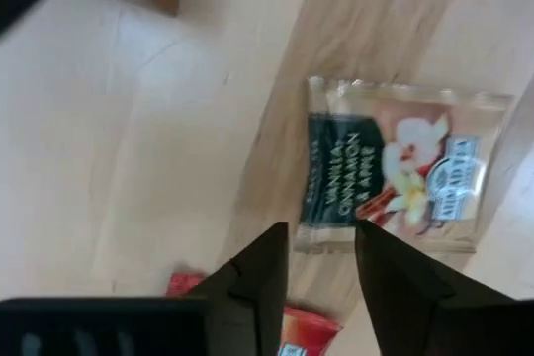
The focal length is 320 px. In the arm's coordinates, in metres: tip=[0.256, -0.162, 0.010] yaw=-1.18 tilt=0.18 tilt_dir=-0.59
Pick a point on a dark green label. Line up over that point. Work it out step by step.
Dark green label: at (346, 181)
Spot straight below the gripper: (314, 220)
Offset right in the picture ≈ 0.012 m
Offset up in the picture ≈ 0.016 m
Picture right, in the arm's axes = (cos(yaw), sin(yaw)) = (cos(-1.18), sin(-1.18)) = (0.381, -0.925)
Picture up, in the arm's axes = (-sin(yaw), cos(yaw)) = (0.925, 0.381)
Move = offset right × picture right + offset up × picture up = 0.012 × (0.381, -0.925) + 0.016 × (0.925, 0.381) = (0.019, -0.005) m
Goal = tip + move = (0.256, -0.162) + (0.019, -0.005) = (0.275, -0.167) m
Length of the move = √(0.019² + (-0.005)²) = 0.01965 m
Lined up already (within 0.02 m)? 0.01965 < 0.02, so yes
